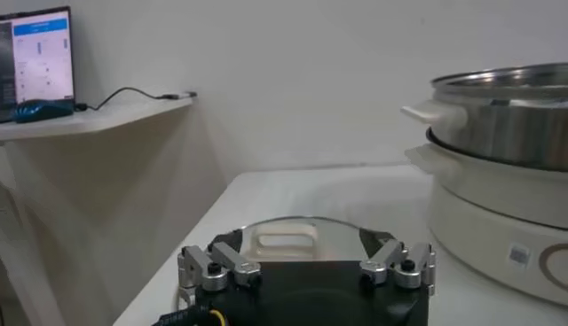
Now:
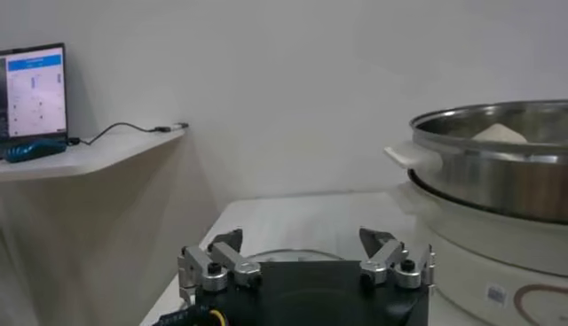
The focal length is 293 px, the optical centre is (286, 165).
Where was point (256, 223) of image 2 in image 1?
[264, 193]
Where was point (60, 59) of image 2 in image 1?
[66, 24]
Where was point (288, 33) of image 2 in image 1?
out of view
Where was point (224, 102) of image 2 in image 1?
[234, 70]
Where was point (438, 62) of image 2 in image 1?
[459, 28]
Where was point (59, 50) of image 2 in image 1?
[65, 13]
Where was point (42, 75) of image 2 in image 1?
[48, 40]
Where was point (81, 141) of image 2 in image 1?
[88, 107]
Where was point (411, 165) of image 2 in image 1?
[433, 119]
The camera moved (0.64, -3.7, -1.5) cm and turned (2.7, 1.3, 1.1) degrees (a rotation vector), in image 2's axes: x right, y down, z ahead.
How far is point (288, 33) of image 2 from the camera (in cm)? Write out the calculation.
Match in image 1: out of view, so can't triangulate
Estimated depth ≈ 67.1 cm
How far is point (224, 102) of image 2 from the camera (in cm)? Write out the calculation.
Match in image 1: (234, 70)
Lens distortion: small
Without the rotation = (234, 70) rotated by (-2.7, -1.3, -1.1) degrees = (226, 86)
Disparity in y = 86 - 102 = -16 px
Pixels from centre = 86 - 165 = -79 px
Depth = (focal length × move down - pixels from centre × move ahead) / disparity = (293 × (-3.7) - (-79) × (-1.5)) / (-16) = (-1084.1 - 118.5) / (-16) = -1202.6 / (-16) = 75.2 cm
